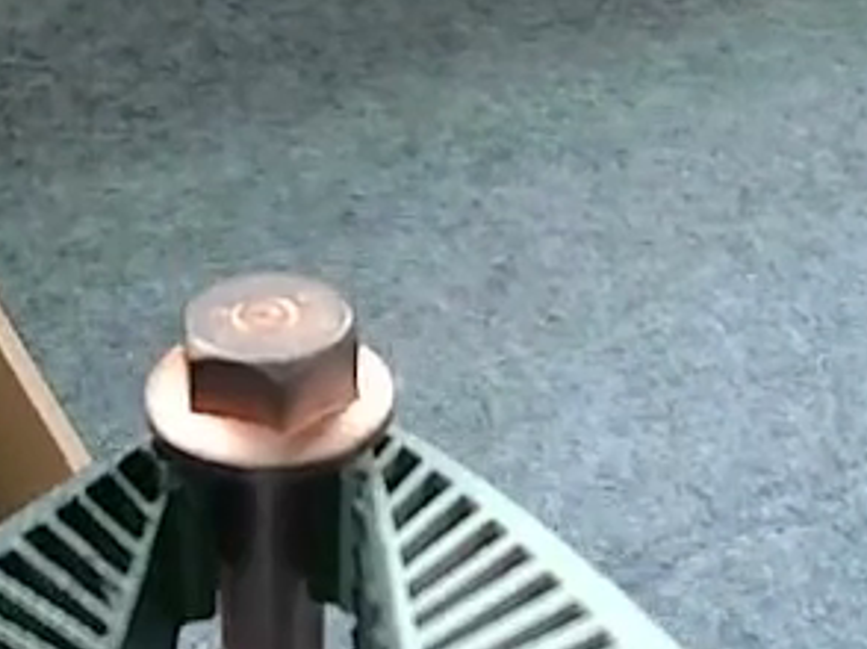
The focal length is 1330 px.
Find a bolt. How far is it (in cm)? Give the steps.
Pixel: (269, 343)
Opposite edges: (187, 354), (358, 354)
Size in the image = 358 − 187 = 171 px
Physical size ≈ 1.5 cm
Distance from the camera = focal length × physical size / size in the image = 1330 × 1.5 / 171 = 11.7 cm
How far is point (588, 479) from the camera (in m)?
0.35
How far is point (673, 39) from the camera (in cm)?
52.4
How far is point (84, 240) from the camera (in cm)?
37.0
